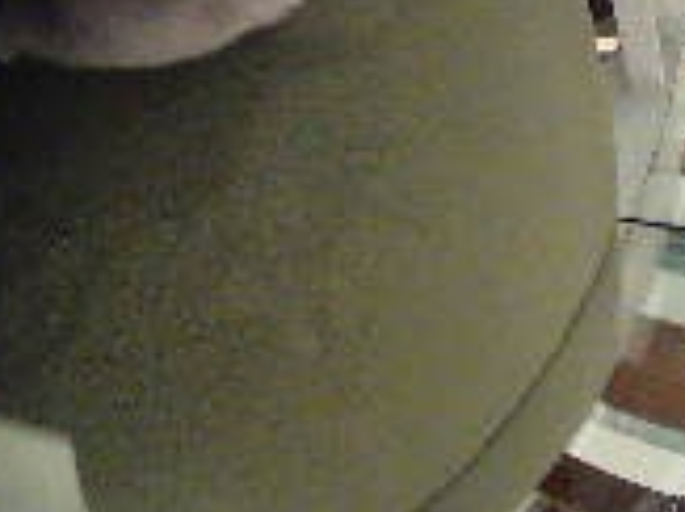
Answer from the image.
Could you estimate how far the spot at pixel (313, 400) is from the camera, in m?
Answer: Roughly 0.147 metres.
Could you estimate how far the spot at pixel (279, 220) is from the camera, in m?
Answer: Roughly 0.106 metres.
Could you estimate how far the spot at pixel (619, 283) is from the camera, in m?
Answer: Roughly 0.438 metres.
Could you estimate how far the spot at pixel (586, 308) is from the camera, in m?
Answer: Roughly 0.346 metres.
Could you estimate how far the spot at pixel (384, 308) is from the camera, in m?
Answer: Roughly 0.151 metres.
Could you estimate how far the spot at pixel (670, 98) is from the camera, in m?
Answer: Roughly 2.250 metres.
